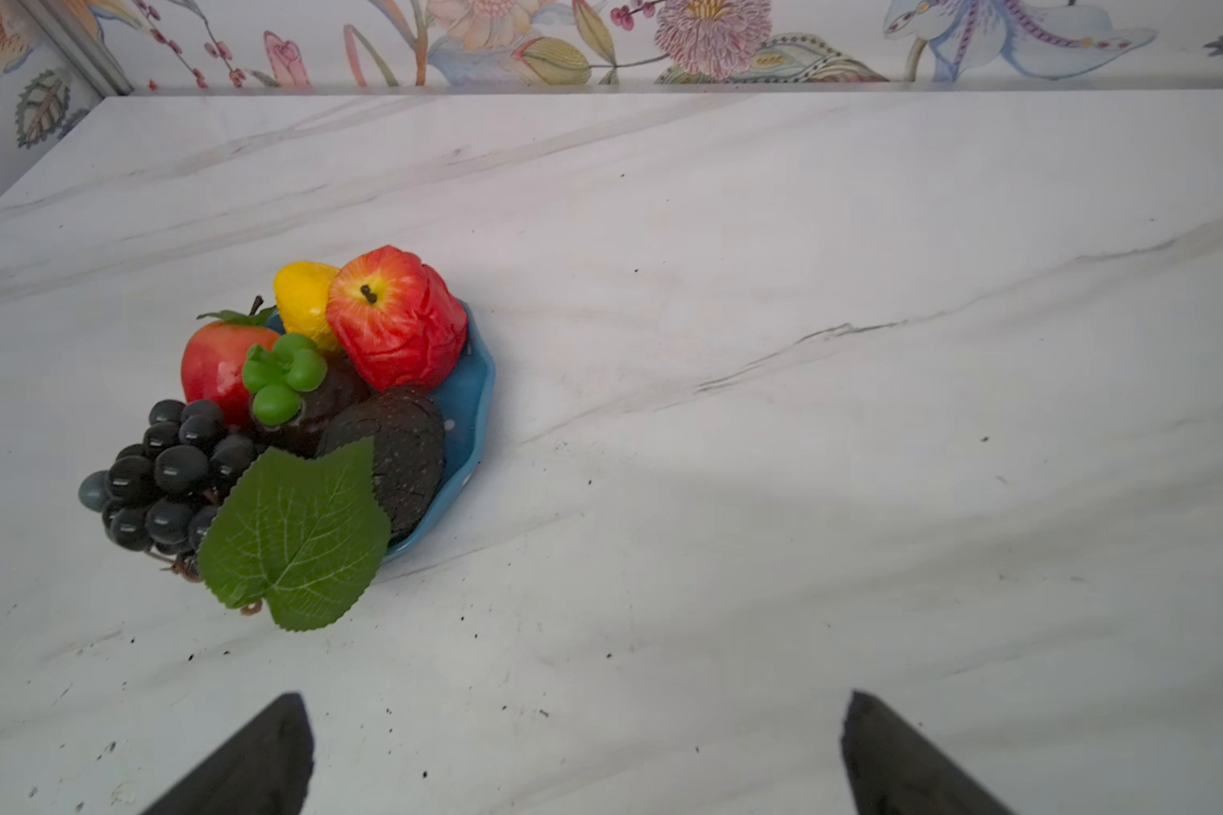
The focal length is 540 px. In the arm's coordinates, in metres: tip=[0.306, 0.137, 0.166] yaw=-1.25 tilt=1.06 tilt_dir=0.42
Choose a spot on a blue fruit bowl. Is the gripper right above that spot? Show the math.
Blue fruit bowl: at (460, 396)
Spot straight below the gripper: (642, 780)
Error right in the image: about -0.092 m
Error up in the image: about 0.178 m
Image right, in the arm's axes = (cos(yaw), sin(yaw)) = (cos(-1.25), sin(-1.25)) = (0.315, -0.949)
Image up, in the arm's axes = (-sin(yaw), cos(yaw)) = (0.949, 0.315)
Move = error right * image right + error up * image up = -0.092 * (0.315, -0.949) + 0.178 * (0.949, 0.315) = (0.140, 0.143) m
Goal = tip + move = (0.306, 0.137) + (0.140, 0.143) = (0.446, 0.280) m
Length of the move = sqrt(0.140^2 + 0.143^2) = 0.200 m
Lined up (within 0.02 m)? 0.200 >= 0.02, so no
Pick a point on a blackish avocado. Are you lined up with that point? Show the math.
Blackish avocado: at (396, 419)
Spot straight below the gripper: (642, 780)
Error right in the image: about -0.102 m
Error up in the image: about 0.133 m
Image right, in the arm's axes = (cos(yaw), sin(yaw)) = (cos(-1.25), sin(-1.25)) = (0.315, -0.949)
Image up, in the arm's axes = (-sin(yaw), cos(yaw)) = (0.949, 0.315)
Move = error right * image right + error up * image up = -0.102 * (0.315, -0.949) + 0.133 * (0.949, 0.315) = (0.094, 0.139) m
Goal = tip + move = (0.306, 0.137) + (0.094, 0.139) = (0.400, 0.276) m
Length of the move = sqrt(0.094^2 + 0.139^2) = 0.168 m
Lined up (within 0.02 m)? 0.168 >= 0.02, so no
